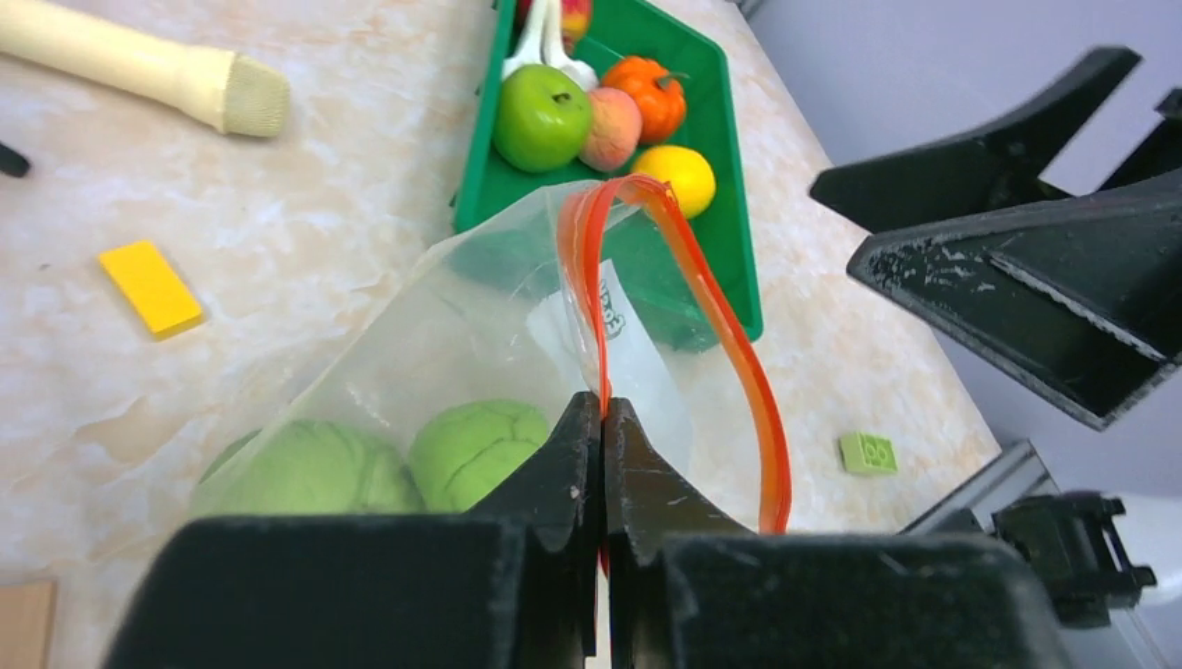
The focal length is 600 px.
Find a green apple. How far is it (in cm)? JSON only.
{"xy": [544, 105], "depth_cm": 43.8}
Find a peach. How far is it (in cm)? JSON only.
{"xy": [609, 147], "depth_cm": 49.7}
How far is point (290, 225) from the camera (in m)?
0.372
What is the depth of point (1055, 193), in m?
0.239
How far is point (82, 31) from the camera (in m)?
0.322
